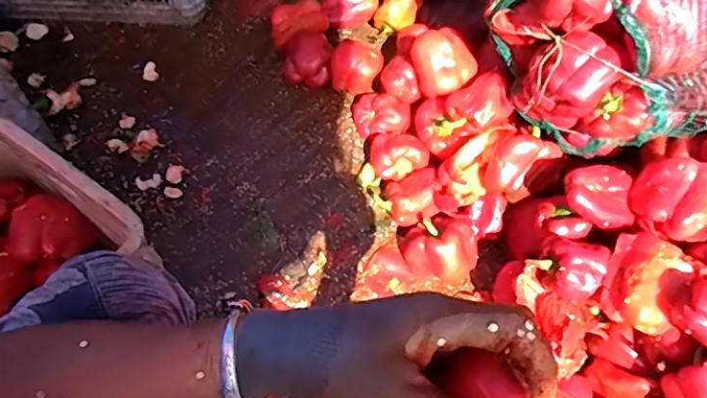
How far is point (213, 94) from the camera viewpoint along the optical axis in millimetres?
994

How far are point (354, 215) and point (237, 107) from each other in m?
0.31

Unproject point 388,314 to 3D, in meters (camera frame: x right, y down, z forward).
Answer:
(0.017, 0.059, 0.280)

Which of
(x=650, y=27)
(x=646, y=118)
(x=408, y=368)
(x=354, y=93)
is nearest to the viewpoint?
(x=408, y=368)

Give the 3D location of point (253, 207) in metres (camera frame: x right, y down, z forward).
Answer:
(-0.166, 0.014, 0.883)

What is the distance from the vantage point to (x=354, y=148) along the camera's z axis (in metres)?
0.94

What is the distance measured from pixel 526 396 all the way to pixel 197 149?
0.78m

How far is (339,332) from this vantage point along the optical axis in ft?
0.92

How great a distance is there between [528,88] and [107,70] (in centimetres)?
75.1

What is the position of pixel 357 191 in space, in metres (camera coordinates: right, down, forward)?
(0.005, -0.013, 0.897)

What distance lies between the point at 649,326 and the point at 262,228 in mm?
540

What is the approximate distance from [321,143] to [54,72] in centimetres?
54.1

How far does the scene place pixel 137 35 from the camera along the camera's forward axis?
1.04 m

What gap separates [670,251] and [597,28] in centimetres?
27.5

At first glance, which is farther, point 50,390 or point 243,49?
point 243,49

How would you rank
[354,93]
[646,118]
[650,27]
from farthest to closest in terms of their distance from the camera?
[354,93]
[646,118]
[650,27]

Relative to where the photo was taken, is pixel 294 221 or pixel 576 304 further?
pixel 294 221

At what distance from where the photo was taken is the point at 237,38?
106.9cm

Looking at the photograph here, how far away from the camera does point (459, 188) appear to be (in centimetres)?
81.8

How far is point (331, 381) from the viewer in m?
0.27

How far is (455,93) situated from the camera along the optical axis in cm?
83.9

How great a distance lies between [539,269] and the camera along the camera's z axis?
0.72 meters

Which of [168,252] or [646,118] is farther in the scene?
[168,252]
